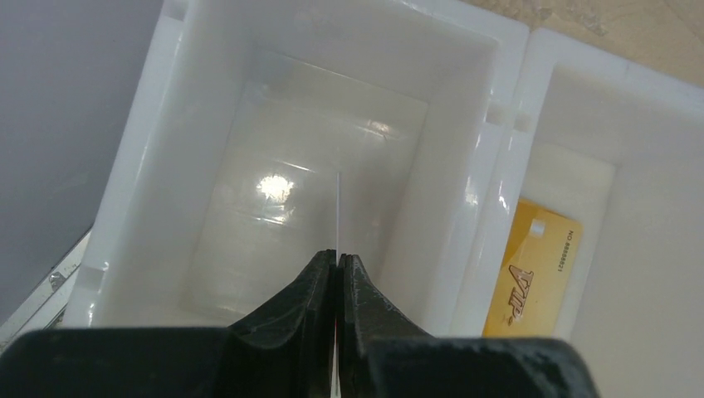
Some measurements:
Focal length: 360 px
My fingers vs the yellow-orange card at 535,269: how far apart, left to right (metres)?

0.110 metres to the right

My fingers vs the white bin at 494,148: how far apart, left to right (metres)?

0.055 metres to the right

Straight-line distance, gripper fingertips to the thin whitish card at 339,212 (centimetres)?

5.1 centimetres

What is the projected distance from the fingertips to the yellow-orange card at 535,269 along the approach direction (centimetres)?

2.7 centimetres

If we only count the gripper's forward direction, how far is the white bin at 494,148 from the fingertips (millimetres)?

16 millimetres

